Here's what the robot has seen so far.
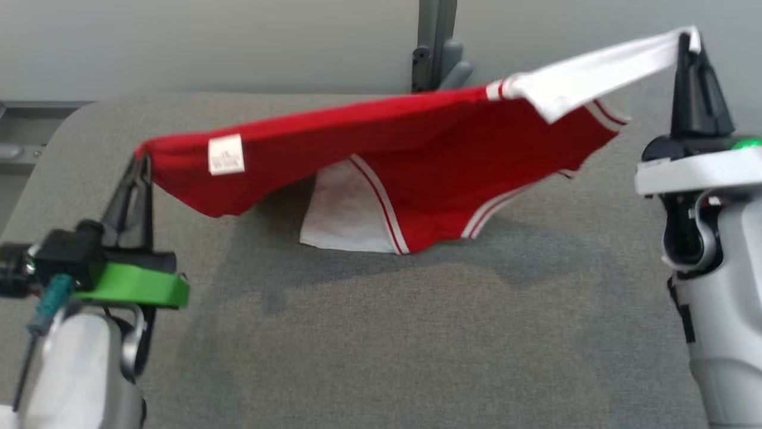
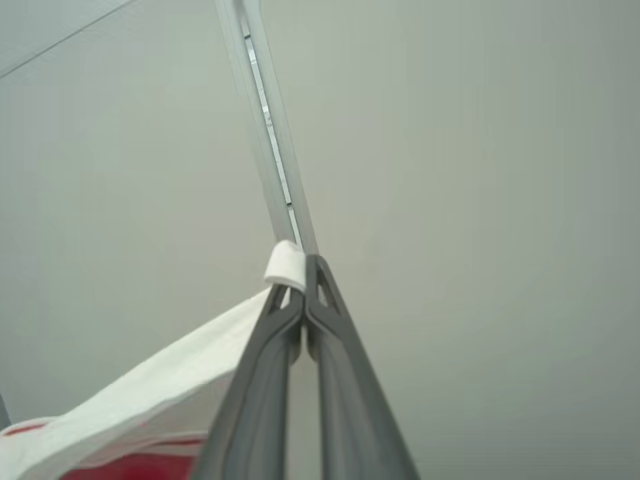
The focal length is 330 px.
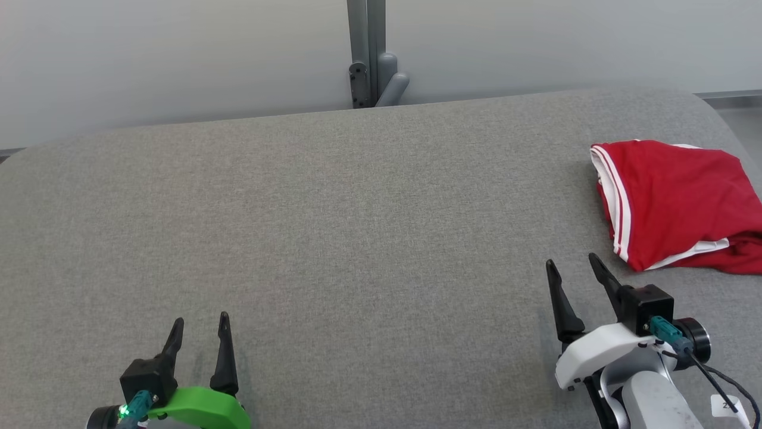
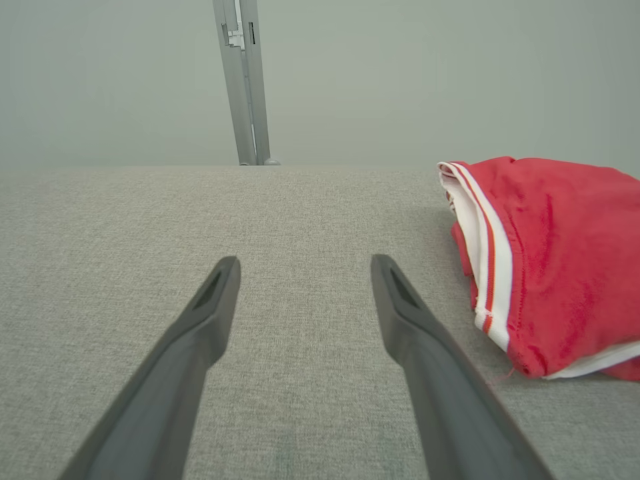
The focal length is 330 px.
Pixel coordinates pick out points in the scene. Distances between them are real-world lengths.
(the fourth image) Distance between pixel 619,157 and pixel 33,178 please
Straight line: 103.3 centimetres.
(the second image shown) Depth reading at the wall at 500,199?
That's 56.9 centimetres.
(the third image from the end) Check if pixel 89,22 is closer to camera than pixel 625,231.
nope
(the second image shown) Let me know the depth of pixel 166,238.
67.2 centimetres.
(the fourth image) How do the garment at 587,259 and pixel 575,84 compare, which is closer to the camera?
Looks like the garment at 587,259.
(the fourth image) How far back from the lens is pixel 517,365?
Maybe 17.1 centimetres.
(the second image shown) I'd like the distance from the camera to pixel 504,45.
Depth: 53.8 centimetres.
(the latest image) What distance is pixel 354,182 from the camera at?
About 37.4 centimetres.
